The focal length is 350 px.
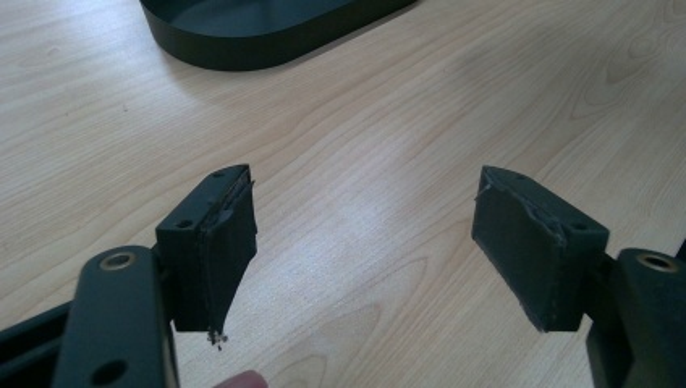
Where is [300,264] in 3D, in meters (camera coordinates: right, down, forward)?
(-0.023, 0.038, 0.191)

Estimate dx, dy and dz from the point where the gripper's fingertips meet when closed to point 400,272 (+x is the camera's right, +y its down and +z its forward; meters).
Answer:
(0.027, 0.048, 0.086)

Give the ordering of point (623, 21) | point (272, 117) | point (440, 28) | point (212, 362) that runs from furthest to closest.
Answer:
point (623, 21) → point (440, 28) → point (272, 117) → point (212, 362)

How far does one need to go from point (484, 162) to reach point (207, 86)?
20.6 centimetres

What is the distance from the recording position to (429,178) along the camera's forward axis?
23.0 cm

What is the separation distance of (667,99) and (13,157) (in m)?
0.491

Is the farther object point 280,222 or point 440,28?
point 440,28

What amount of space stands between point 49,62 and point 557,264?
0.340 m

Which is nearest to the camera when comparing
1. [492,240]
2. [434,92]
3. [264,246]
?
[492,240]

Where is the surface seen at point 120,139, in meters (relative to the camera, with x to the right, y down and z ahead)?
(-0.144, -0.035, 0.225)

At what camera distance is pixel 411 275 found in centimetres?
19.3

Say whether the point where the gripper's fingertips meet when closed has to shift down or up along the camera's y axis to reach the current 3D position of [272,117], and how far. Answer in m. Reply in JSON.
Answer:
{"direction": "up", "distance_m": 0.050}

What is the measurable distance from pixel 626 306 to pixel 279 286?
0.150m

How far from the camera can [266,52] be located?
264 millimetres

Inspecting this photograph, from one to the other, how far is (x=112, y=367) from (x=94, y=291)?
0.062 ft

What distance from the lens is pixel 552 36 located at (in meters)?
0.339

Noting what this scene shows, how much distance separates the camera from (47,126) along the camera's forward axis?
0.740ft

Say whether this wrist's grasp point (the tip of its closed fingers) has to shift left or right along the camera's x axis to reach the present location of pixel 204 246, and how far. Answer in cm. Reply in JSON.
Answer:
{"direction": "left", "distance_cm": 3.4}

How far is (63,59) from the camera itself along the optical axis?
26.1cm

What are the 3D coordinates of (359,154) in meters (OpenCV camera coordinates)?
(0.011, -0.027, 0.236)

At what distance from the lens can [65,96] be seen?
241 millimetres

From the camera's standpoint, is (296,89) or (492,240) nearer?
(492,240)

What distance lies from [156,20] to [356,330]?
0.852ft

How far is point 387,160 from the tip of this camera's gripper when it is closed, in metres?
0.131

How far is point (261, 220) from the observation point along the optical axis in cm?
20.3

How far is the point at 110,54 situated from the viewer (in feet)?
0.881
